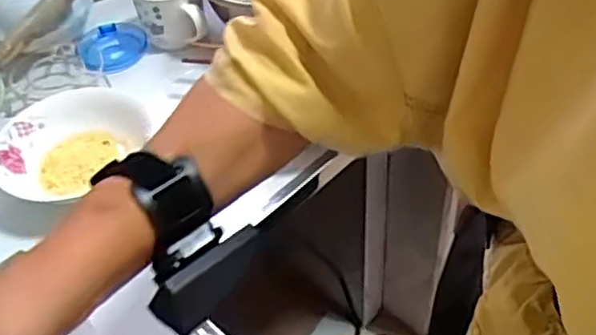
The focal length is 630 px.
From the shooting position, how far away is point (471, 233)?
575 millimetres

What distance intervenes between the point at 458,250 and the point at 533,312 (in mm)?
188

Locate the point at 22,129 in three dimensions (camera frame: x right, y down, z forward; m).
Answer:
(-0.284, -0.040, 0.667)

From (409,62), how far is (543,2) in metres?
0.08

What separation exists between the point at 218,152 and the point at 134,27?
556 millimetres

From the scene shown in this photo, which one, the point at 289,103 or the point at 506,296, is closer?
the point at 289,103

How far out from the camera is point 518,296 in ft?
1.37

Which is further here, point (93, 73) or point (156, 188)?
point (93, 73)

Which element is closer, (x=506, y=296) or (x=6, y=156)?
(x=506, y=296)

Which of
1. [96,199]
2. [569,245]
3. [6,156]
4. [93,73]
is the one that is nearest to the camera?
[569,245]

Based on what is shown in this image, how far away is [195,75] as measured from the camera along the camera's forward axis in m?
0.78

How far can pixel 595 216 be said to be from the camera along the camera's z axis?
10.62 inches

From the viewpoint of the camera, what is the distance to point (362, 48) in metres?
0.34

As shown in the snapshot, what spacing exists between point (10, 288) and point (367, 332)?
125.0 centimetres

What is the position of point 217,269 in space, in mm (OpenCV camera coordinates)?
(-44, 56, 353)

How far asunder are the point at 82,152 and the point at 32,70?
181 millimetres

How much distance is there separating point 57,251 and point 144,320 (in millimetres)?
236

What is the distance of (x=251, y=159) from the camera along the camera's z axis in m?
0.36

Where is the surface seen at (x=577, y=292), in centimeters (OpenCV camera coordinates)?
(13.2, 5.9, 29.4)

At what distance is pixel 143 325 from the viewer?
530mm

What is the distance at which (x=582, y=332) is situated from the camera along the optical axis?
0.30m

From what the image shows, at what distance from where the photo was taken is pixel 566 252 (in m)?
0.29

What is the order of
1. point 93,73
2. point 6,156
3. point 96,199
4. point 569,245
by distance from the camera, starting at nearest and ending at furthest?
point 569,245 < point 96,199 < point 6,156 < point 93,73
